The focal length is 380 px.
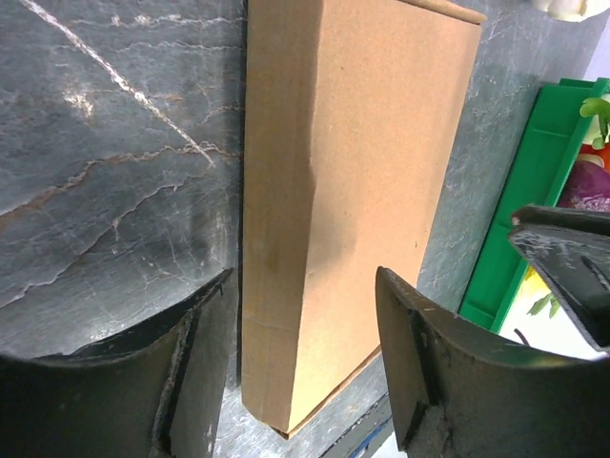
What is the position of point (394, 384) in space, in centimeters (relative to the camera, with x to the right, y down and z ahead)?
(2.6, 4.9, 11.8)

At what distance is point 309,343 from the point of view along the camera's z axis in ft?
0.54

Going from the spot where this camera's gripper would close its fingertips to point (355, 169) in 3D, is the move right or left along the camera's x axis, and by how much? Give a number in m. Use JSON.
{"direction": "right", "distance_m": 0.019}

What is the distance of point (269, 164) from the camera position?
131 millimetres

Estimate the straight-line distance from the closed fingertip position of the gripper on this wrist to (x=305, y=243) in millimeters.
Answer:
19

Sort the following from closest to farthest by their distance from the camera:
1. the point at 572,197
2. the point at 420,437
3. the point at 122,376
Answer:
the point at 122,376 → the point at 420,437 → the point at 572,197

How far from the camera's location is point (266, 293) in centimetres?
15.4

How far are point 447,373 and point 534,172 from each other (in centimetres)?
45.1

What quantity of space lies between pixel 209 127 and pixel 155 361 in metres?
0.09

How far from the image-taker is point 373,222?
6.70 inches

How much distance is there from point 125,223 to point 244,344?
0.267 feet

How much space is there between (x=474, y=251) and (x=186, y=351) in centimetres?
47.5

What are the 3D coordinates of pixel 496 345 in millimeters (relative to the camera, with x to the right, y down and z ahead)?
(38, 24, 76)

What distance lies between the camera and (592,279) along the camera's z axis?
184 millimetres

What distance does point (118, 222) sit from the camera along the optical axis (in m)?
0.12

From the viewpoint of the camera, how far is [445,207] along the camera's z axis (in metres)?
0.34

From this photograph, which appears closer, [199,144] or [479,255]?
[199,144]

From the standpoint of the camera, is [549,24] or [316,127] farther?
[549,24]

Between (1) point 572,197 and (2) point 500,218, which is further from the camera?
(2) point 500,218

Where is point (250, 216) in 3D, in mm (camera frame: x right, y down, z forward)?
(-23, -5, 144)

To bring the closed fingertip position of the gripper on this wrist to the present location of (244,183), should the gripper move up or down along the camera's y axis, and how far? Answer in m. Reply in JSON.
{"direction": "up", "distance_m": 0.037}

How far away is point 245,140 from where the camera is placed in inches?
5.27

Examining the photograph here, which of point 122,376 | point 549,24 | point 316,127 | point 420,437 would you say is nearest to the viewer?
point 122,376

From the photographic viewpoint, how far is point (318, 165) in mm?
126

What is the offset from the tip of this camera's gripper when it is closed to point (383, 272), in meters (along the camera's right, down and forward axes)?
(0.030, -0.004, -0.009)

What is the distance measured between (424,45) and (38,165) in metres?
0.14
